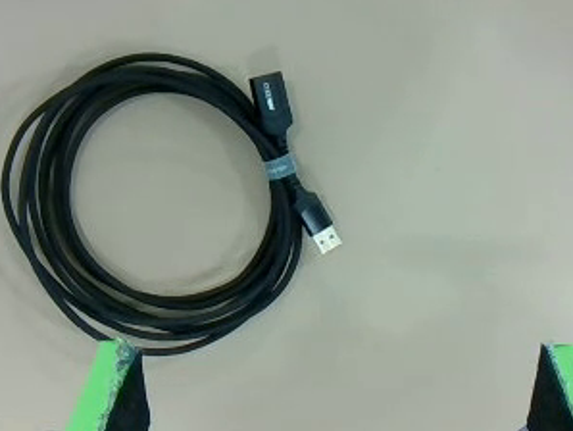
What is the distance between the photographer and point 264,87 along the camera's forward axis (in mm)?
362

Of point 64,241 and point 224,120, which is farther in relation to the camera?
point 224,120

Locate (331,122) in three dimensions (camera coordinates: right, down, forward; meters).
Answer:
(0.026, -0.054, 0.398)

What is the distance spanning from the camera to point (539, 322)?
0.44 meters

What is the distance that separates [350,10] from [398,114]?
0.07 metres

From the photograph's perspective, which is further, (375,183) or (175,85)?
(375,183)

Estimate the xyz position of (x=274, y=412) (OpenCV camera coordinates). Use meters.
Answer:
(-0.008, 0.115, 0.395)

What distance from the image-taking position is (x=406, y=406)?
417 millimetres

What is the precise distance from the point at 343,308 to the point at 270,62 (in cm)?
14.8

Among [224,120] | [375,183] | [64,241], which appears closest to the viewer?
[64,241]

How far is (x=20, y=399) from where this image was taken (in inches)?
14.03

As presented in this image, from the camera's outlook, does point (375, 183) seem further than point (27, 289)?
Yes

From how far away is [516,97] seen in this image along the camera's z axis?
430 millimetres

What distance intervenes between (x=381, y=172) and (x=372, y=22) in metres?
0.09

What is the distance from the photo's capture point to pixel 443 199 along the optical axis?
0.42 meters

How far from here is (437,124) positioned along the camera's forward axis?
416 millimetres

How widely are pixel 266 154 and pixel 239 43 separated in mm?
67

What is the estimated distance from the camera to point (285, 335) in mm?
395

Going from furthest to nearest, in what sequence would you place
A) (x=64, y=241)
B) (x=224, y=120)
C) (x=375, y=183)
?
(x=375, y=183) > (x=224, y=120) > (x=64, y=241)

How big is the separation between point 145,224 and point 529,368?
0.879 ft

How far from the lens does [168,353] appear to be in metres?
0.36

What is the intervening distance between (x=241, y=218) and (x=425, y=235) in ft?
0.37

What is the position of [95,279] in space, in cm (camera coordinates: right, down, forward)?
(-10.1, 3.4, 36.0)
